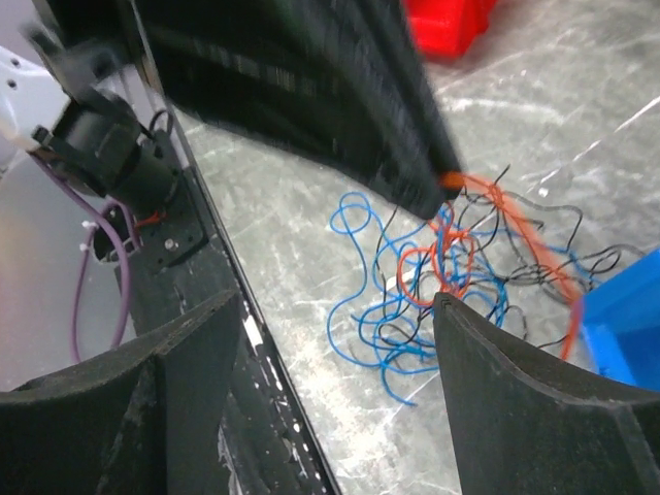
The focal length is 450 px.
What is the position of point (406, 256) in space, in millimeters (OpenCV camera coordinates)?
(65, 7, 374)

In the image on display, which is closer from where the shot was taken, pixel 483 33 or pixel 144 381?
pixel 144 381

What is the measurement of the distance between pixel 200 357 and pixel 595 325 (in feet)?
0.744

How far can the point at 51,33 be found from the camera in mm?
112

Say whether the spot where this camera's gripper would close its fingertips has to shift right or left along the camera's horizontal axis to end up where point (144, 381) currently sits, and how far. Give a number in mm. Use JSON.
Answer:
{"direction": "left", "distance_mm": 35}

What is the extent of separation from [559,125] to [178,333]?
367 mm

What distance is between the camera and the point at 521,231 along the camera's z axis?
13.48 inches

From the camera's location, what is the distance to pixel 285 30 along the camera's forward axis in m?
0.096

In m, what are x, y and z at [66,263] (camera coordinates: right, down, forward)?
(-0.313, 0.019, 0.545)

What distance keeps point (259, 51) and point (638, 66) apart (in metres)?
0.389

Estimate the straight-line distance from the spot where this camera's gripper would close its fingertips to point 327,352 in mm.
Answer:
229

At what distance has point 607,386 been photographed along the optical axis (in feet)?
0.226

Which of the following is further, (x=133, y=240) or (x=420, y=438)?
(x=133, y=240)

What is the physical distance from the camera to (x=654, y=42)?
36.0 centimetres

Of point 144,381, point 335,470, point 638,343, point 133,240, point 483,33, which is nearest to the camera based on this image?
point 144,381

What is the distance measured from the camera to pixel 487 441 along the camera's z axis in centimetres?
8.7

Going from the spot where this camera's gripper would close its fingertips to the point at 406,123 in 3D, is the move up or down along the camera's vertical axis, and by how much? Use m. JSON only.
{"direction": "up", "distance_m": 0.046}

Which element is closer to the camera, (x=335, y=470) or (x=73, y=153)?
(x=335, y=470)

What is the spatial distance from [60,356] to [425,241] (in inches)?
15.80

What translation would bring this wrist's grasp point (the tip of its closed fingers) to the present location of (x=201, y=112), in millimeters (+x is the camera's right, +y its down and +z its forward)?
(-36, -54, -27)

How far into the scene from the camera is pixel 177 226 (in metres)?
0.487

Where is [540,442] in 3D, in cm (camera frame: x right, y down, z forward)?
(3.0, 2.8, 6.2)

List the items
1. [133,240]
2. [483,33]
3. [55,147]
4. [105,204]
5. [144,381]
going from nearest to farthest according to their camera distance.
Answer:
[144,381], [55,147], [483,33], [133,240], [105,204]

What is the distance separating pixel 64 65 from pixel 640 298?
26.5cm

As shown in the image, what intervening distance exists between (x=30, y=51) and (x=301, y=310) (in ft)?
1.801

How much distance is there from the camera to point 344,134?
108 millimetres

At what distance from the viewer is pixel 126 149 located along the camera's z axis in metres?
0.431
